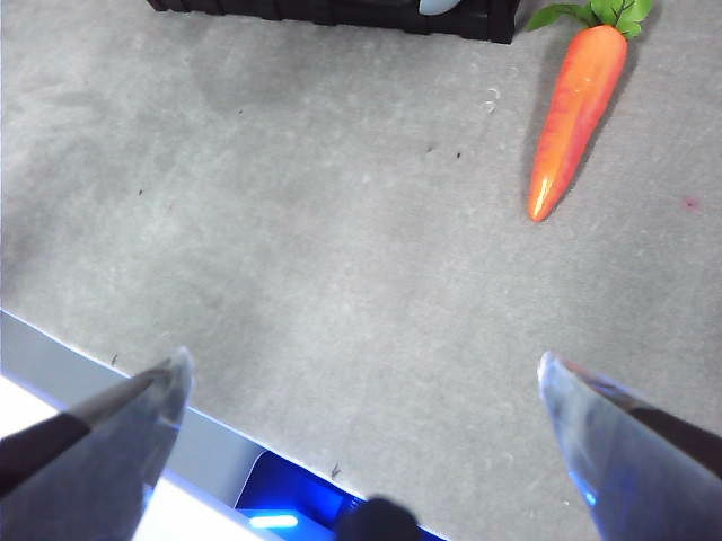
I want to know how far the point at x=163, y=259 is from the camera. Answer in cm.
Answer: Approximately 45 cm.
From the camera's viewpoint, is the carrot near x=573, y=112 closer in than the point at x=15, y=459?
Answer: No.
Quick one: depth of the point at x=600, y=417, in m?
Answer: Approximately 0.10 m.
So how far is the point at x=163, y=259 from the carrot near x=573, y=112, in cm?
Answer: Approximately 35 cm.
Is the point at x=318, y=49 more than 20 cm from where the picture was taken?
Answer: Yes.
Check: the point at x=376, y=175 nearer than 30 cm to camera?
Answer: No.
